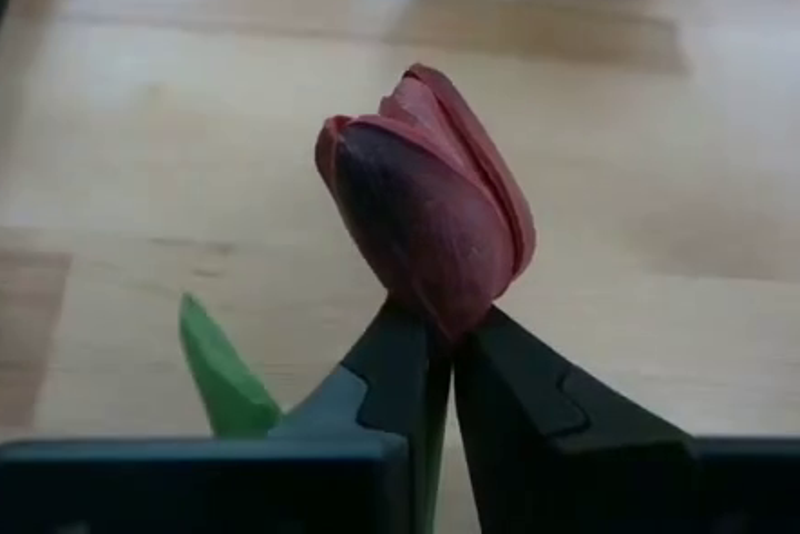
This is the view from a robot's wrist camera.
Prompt: Relative to the green leaf, is steering to the left a move toward or away from it?
Response: toward

Prompt: Which half, top or bottom, does the green leaf occupy after the frame is given a three-quarter turn clockwise?
Response: bottom

Prompt: If they were matching objects, which would take up more pixels in this wrist-camera shot, the green leaf or the dark maroon flower located at (431, 227)?
Response: the dark maroon flower

